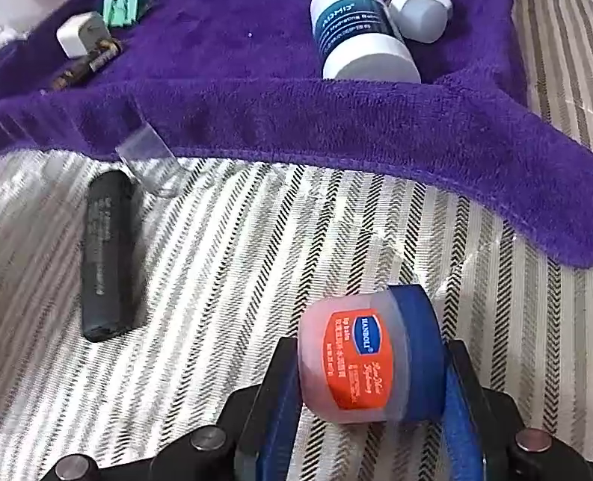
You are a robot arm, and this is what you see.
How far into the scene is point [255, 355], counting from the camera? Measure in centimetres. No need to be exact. 14 centimeters
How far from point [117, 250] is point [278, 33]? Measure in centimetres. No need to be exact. 15 centimeters
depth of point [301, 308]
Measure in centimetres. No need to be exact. 15 centimeters
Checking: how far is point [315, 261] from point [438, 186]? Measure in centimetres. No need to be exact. 5 centimeters
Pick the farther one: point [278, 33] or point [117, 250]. point [278, 33]
